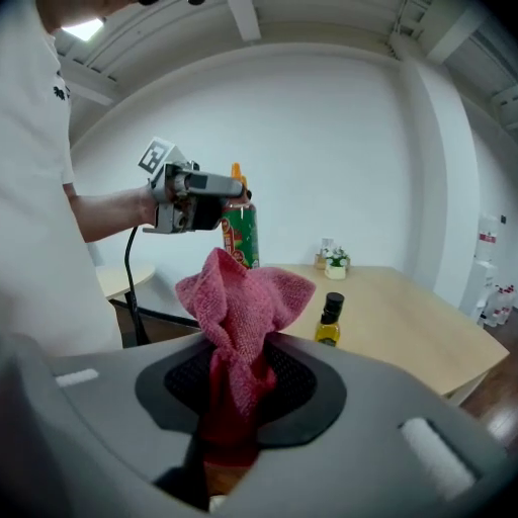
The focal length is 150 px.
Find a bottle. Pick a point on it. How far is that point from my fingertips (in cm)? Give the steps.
Where the fingertips would meet: pixel (233, 328), depth ≈ 10.7 cm
Bottle: pixel (240, 214), depth ≈ 21.5 cm
Forward = object depth - fingertip depth = 21.5 - 10.7 = 10.8 cm
Right of the fingertips ≈ 0.2 cm
Down from the fingertips ≈ -11.3 cm
Distance = √(forward² + right² + down²) = √(10.8² + 0.2² + (-11.3)²) = 15.6 cm
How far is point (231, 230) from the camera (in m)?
0.220
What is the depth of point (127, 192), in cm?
22.3
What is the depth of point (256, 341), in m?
0.089
